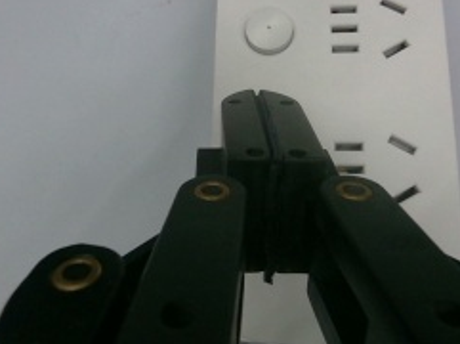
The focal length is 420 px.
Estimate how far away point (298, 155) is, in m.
0.087
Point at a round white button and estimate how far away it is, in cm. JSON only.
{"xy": [270, 25], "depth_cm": 13.1}
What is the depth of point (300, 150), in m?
0.087
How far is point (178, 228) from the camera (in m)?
0.067
